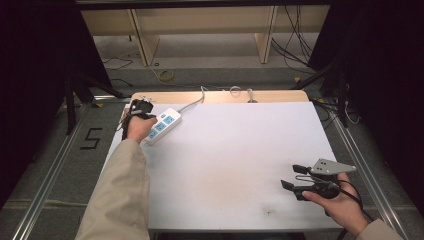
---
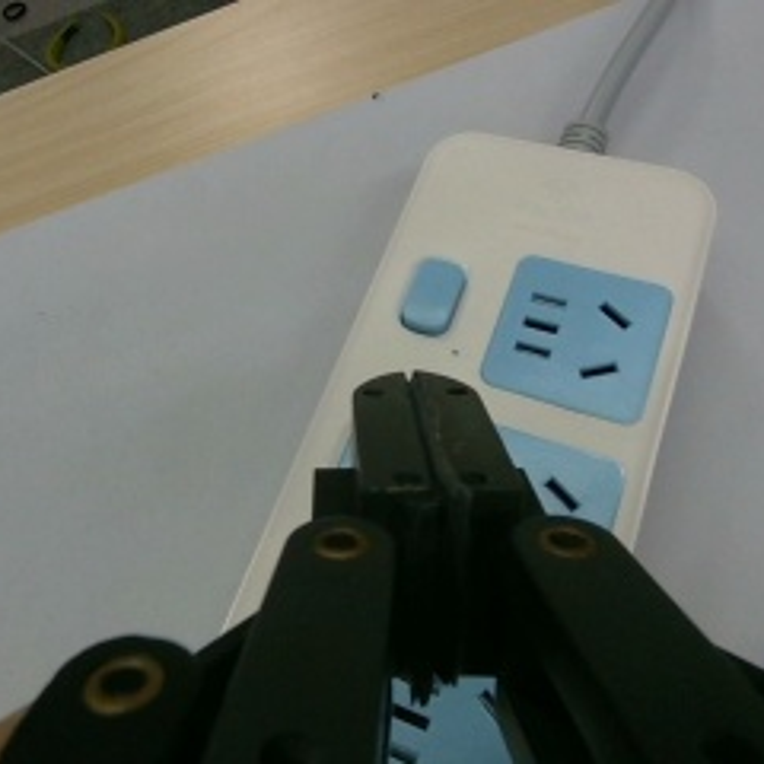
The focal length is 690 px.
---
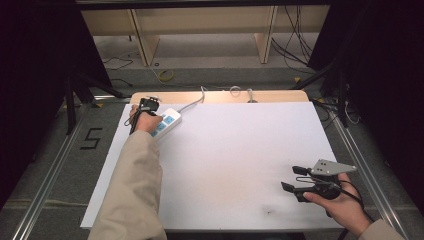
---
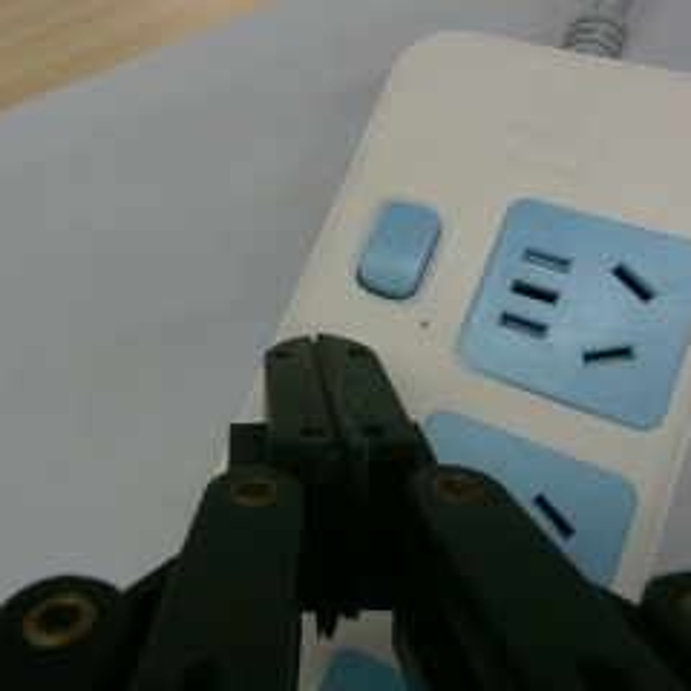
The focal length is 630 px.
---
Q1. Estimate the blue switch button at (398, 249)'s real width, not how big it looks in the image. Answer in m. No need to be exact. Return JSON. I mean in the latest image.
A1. {"answer_m": 0.01}

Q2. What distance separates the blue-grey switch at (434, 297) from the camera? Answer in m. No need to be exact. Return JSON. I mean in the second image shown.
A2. {"answer_m": 0.16}

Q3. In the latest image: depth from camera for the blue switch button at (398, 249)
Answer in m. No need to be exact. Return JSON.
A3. {"answer_m": 0.11}

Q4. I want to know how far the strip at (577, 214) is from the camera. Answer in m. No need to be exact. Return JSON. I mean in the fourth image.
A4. {"answer_m": 0.11}

